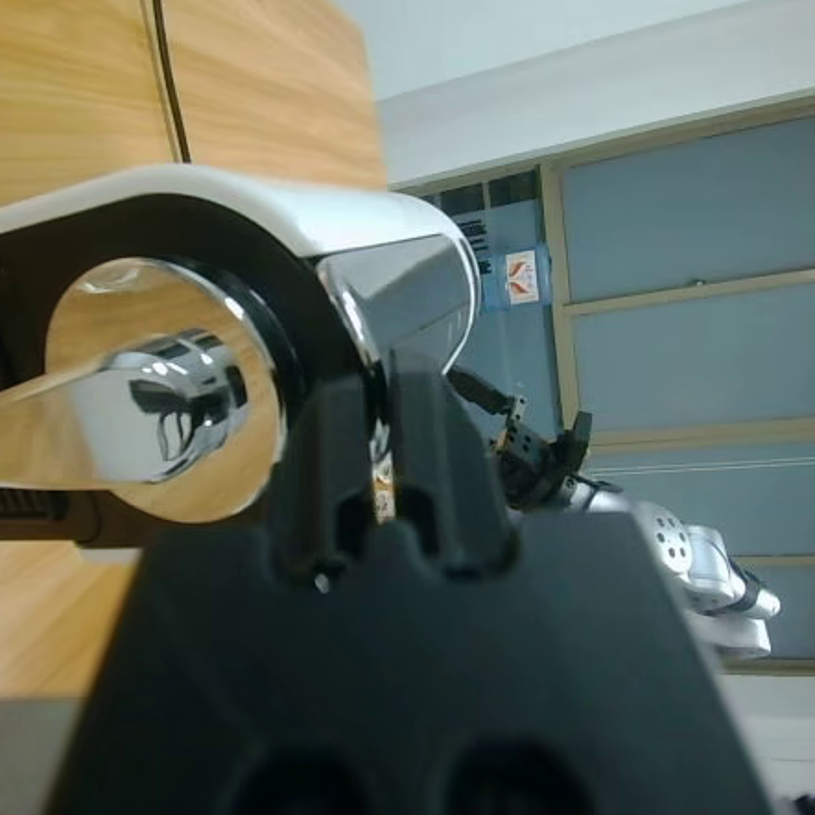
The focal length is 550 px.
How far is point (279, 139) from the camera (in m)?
0.58
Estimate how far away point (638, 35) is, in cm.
191.5
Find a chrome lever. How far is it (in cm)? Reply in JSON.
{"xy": [128, 413], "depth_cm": 11.1}
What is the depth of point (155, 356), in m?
0.11
